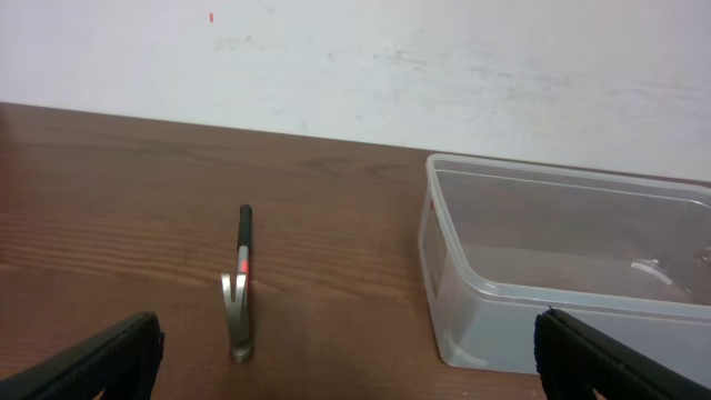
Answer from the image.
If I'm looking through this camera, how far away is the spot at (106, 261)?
321 millimetres
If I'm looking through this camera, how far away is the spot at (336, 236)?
392 millimetres
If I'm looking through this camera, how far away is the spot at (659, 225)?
384 millimetres
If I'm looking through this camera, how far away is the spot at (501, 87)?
559 millimetres
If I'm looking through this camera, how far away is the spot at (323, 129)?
599 millimetres
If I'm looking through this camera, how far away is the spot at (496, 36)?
518 millimetres
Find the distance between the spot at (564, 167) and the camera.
634 millimetres
